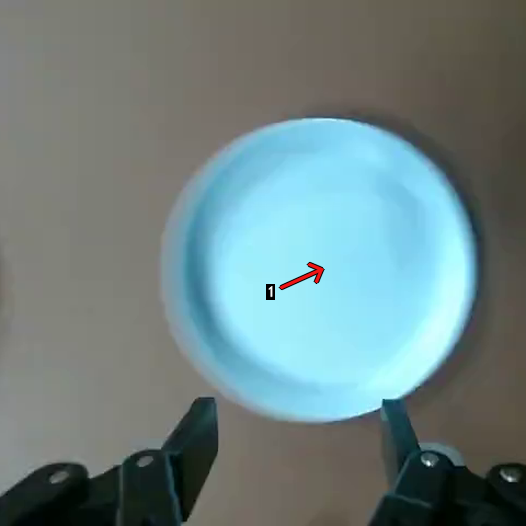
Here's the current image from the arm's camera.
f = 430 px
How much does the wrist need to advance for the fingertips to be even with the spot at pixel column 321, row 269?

About 5 inches

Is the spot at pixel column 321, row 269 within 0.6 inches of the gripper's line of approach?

No

